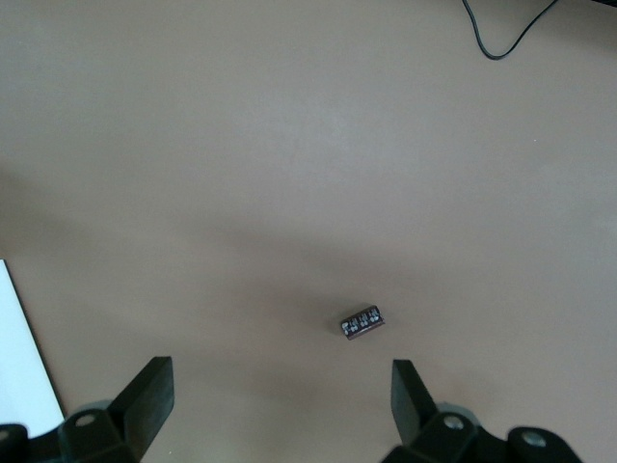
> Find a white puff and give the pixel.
I can't tell, because I don't see any white puff.
> Check whether the distance from the camera to the black cylinder exceeds 380 mm.
yes
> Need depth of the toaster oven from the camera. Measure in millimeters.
I'd need a view that shows the toaster oven, and this one doesn't.
